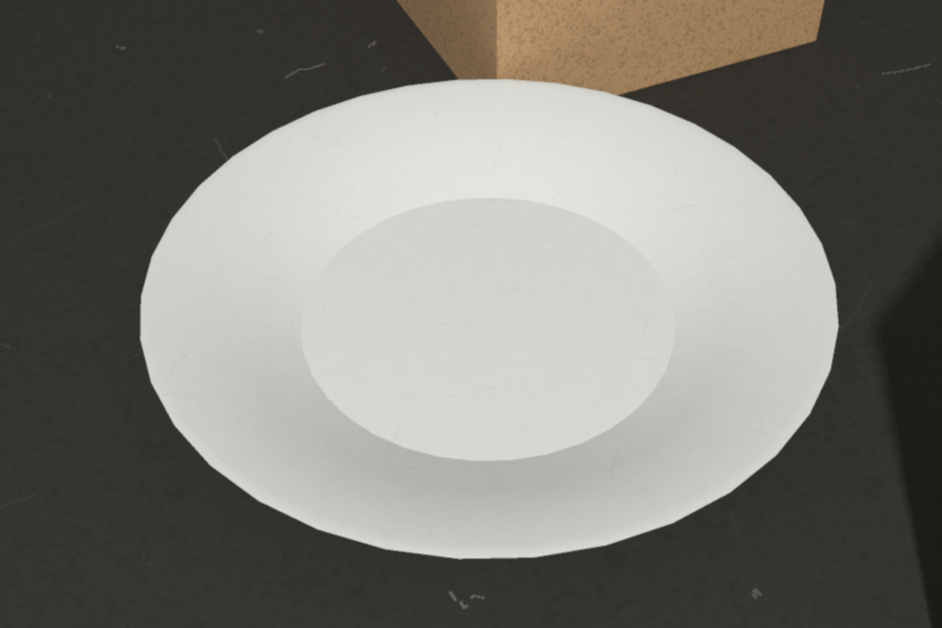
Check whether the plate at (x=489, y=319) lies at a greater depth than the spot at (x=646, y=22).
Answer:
no
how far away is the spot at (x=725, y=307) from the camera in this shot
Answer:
~0.294 meters
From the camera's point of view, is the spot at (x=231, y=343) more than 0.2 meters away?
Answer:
yes
